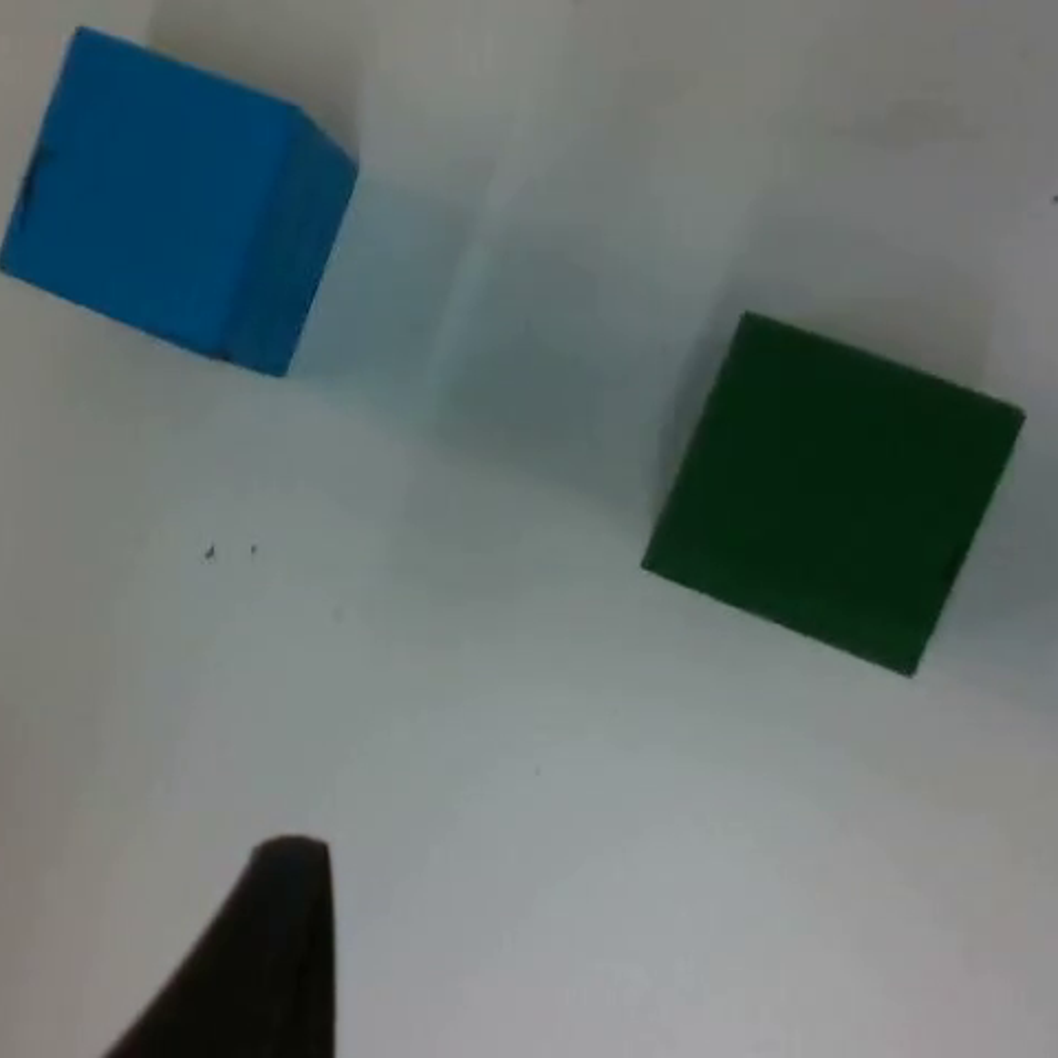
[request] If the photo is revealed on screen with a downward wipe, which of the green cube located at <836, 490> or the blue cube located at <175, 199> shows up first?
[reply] the blue cube
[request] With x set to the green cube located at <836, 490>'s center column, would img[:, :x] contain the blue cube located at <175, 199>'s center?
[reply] yes
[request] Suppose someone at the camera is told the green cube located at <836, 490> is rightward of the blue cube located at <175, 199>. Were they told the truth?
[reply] yes
